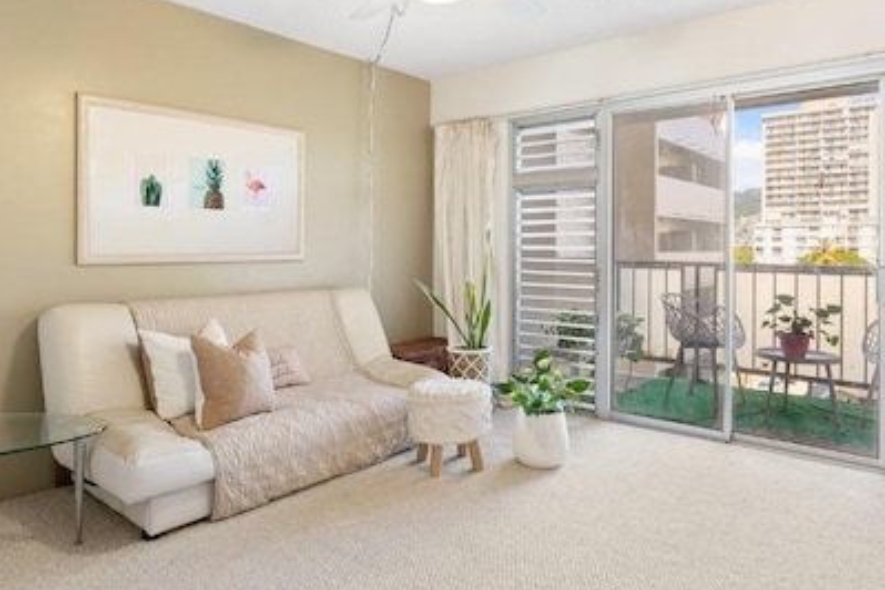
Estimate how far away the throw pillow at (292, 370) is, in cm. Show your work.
Opposite edges: (286, 346), (292, 387)
True size ~ 23.4 cm
Size in pixels = sqrt((292 - 286)**2 + (387 - 346)**2) = 41 px
Focal length ~ 610 px
Depth = focal length * true size / size in pixels = 610 * 23.4 / 41 = 348.1 cm
